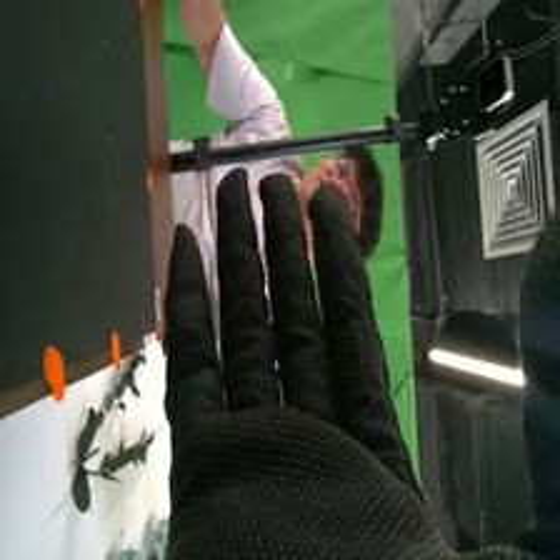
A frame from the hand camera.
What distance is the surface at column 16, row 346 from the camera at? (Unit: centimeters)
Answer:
14.8 cm
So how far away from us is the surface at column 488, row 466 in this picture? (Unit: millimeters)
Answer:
1520 mm
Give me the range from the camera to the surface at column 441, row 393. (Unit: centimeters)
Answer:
175.4 cm
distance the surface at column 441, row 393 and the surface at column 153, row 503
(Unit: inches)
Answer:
73.1 in
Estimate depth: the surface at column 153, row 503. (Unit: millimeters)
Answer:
307 mm
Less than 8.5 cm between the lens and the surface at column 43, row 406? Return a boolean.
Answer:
False
